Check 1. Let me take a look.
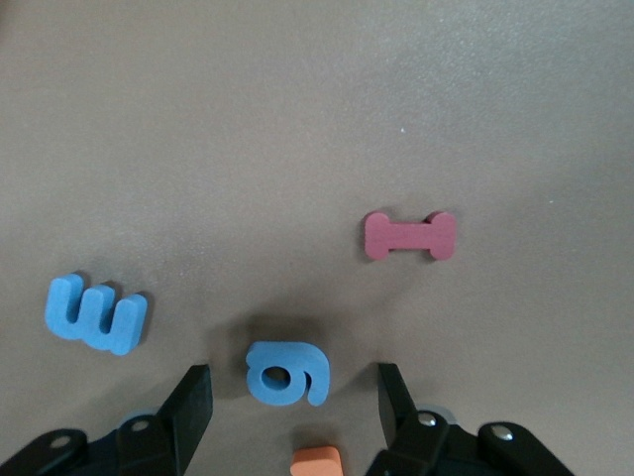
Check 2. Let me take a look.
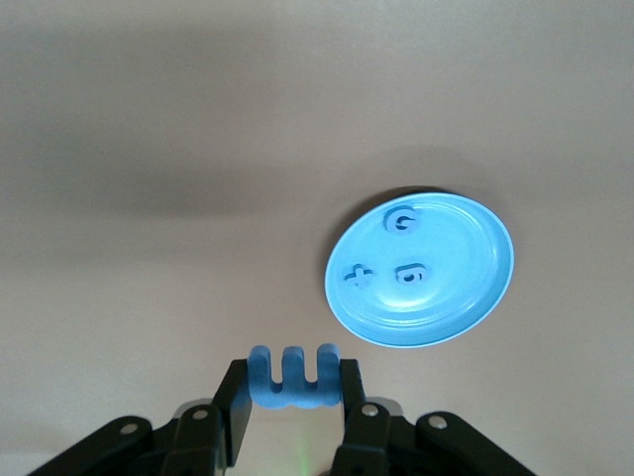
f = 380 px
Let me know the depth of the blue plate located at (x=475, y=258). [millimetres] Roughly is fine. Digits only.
415
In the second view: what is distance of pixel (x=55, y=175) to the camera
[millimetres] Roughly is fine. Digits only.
360
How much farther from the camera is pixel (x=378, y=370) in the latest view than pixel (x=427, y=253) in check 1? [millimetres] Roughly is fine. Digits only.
357
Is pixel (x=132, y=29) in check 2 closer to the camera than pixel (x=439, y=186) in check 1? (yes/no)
No.
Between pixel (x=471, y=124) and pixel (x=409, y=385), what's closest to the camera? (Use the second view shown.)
pixel (x=471, y=124)
